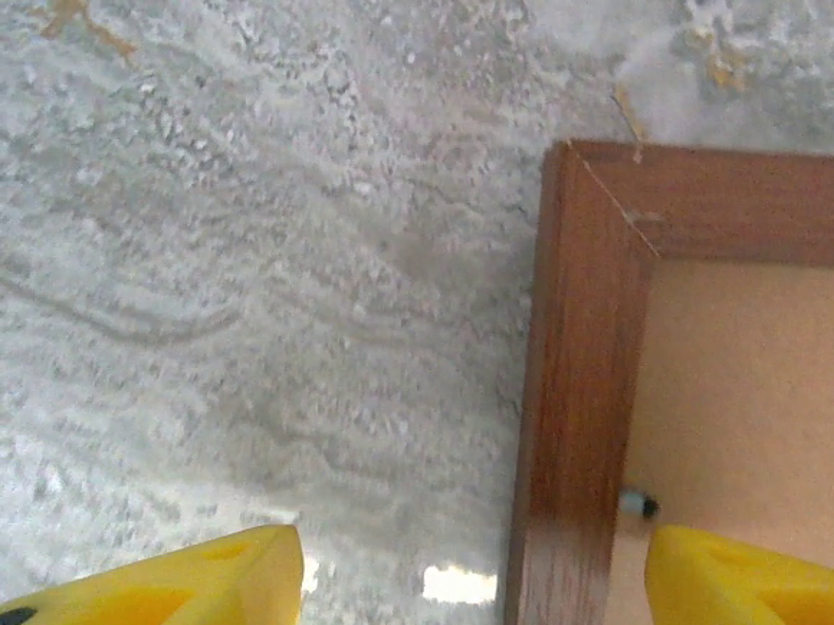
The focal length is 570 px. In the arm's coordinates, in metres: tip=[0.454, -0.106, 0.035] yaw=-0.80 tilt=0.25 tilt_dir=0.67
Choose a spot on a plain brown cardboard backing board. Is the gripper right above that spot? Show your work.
Plain brown cardboard backing board: at (774, 434)
Where the gripper would land: (473, 514)
Error right in the image ≈ 0.055 m
Error up in the image ≈ 0.016 m
Image right, in the arm's axes = (cos(yaw), sin(yaw)) = (cos(-0.80), sin(-0.80)) = (0.697, -0.717)
Image up, in the arm's axes = (-sin(yaw), cos(yaw)) = (0.717, 0.697)
Move = error right × image right + error up × image up = 0.055 × (0.697, -0.717) + 0.016 × (0.717, 0.697) = (0.050, -0.028) m
Goal = tip + move = (0.454, -0.106) + (0.050, -0.028) = (0.504, -0.134) m
Length of the move = √(0.050² + (-0.028)²) = 0.057 m
Lined up (within 0.02 m)? 0.057 ≥ 0.02, so no
